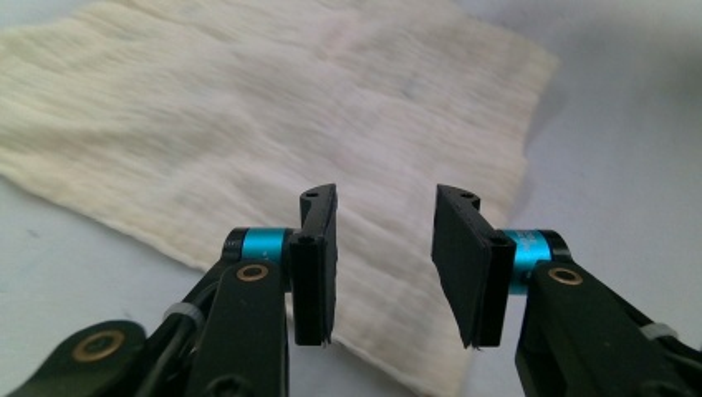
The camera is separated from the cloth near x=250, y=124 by 7.6 inches.
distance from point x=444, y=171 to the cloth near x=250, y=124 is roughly 4.2 inches
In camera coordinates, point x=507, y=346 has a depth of 5.4 inches.
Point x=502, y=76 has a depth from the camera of 9.4 inches.
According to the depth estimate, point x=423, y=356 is 5.4 inches from the camera.
